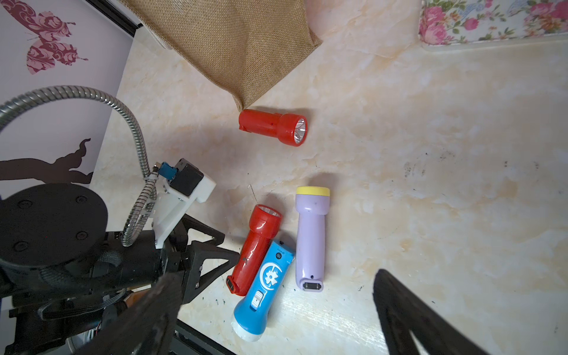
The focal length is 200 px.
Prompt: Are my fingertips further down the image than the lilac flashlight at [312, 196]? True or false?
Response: true

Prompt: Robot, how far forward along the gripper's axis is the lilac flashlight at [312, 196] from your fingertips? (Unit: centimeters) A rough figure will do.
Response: 16 centimeters

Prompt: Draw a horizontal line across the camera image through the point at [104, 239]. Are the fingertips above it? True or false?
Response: false

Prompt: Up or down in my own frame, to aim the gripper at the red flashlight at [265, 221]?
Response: down

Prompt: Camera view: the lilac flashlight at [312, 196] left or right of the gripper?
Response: right

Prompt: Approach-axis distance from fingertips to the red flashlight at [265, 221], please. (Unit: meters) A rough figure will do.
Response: 0.17 meters

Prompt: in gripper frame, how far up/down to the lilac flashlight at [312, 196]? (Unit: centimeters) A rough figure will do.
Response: down: 6 centimeters

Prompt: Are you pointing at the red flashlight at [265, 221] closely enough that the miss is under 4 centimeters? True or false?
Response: false

